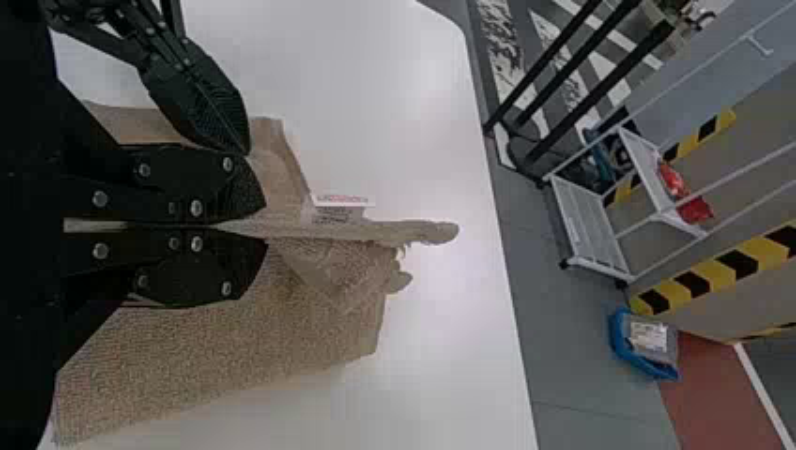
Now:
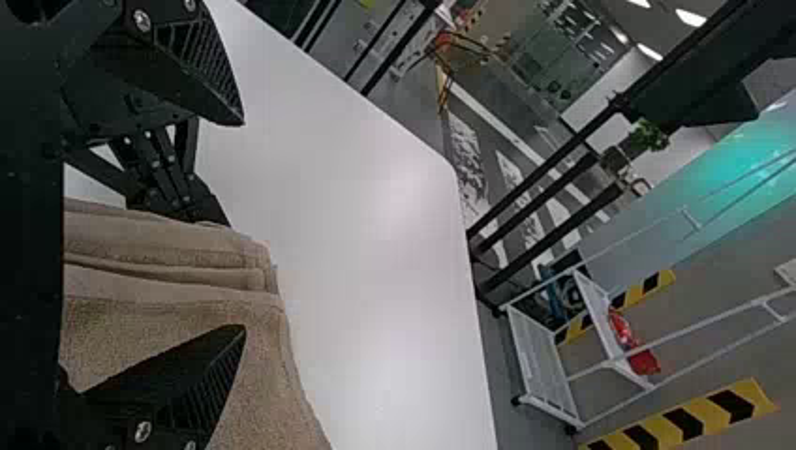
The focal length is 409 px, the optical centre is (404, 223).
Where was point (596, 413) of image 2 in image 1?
[647, 265]
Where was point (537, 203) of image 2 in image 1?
[578, 60]
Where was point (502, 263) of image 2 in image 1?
[543, 133]
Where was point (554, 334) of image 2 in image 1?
[602, 197]
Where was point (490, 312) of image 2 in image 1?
[533, 184]
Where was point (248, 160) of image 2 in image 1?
[236, 49]
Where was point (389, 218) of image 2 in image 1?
[390, 88]
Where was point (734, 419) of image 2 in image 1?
[792, 253]
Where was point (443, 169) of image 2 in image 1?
[449, 32]
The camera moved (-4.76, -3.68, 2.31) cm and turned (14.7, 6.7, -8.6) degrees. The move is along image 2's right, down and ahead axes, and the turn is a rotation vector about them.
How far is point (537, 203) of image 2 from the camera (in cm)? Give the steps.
Match in image 1: (578, 60)
Lens distortion: small
Corrected for the turn = (578, 60) rotated by (-14.7, -6.7, 8.6) degrees = (529, 198)
Disparity in x = 529 - 537 = -8 px, too small to triangulate
Depth: about 229.9 cm
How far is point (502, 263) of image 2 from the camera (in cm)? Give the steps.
Match in image 1: (543, 133)
Lens distortion: small
Corrected for the turn = (543, 133) rotated by (-14.7, -6.7, 8.6) degrees = (493, 257)
Disparity in x = 493 - 502 = -9 px, too small to triangulate
Depth: about 265.6 cm
